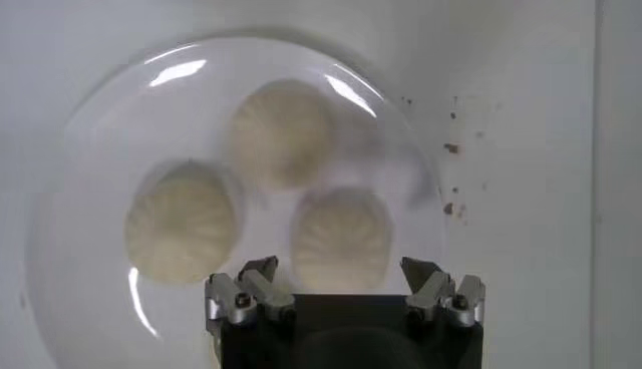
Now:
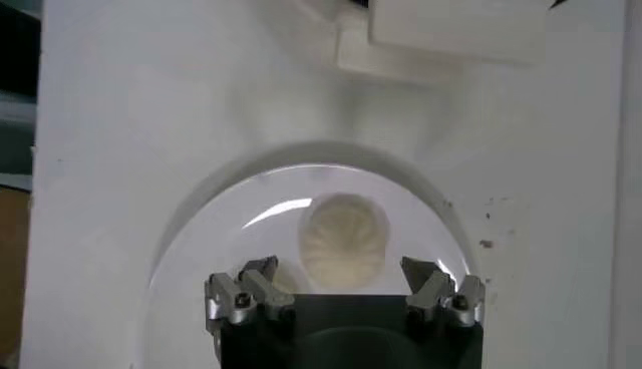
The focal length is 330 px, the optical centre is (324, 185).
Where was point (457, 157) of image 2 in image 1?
[416, 49]
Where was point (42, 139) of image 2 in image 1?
out of view
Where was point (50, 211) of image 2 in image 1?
out of view
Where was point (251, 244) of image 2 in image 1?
[174, 142]
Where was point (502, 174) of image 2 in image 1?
[467, 69]
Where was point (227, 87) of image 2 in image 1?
out of view
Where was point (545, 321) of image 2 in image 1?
[521, 237]
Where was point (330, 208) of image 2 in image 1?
[267, 100]
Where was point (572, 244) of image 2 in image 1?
[549, 150]
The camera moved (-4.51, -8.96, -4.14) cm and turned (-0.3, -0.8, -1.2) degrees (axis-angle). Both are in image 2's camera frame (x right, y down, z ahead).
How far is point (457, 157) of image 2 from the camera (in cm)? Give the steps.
Same point in image 1: (416, 49)
Lens distortion: small
Without the rotation = (416, 49) rotated by (0.3, 0.8, 1.2) degrees = (424, 48)
Disparity in y = 48 - 157 = -109 px
Pixels from centre = 48 - 185 = -137 px
Depth = (focal length × move down - pixels from centre × move ahead) / disparity = (330 × (-8.96) - (-137) × (-4.14)) / (-109) = (-2956.8 - 567.18) / (-109) = -3523.98 / (-109) = 32.3 cm
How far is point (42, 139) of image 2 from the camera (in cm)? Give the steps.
Same point in image 1: out of view, so can't triangulate
Estimated depth ≈ 28.3 cm
